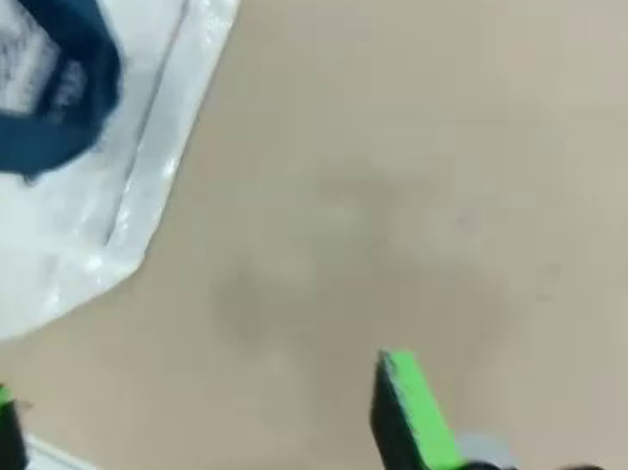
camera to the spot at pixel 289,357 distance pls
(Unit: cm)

I'd say 48.0 centimetres.

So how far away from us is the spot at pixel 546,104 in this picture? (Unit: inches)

Around 18.6 inches.

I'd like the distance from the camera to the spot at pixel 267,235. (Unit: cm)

It's roughly 48.5 centimetres from the lens.

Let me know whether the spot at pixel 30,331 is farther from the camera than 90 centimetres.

no

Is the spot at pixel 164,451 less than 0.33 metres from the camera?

no

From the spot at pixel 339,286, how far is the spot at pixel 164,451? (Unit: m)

They're about 0.200 metres apart.

